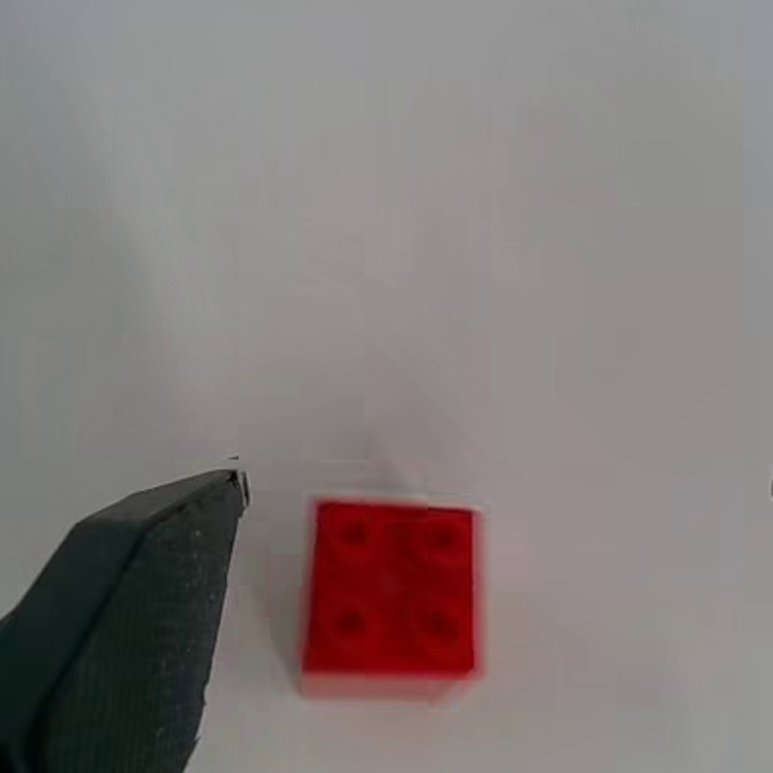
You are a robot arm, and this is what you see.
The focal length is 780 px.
> What's the red cube's width?
~1.2in
> Depth estimate for the red cube, please.
~5.4in
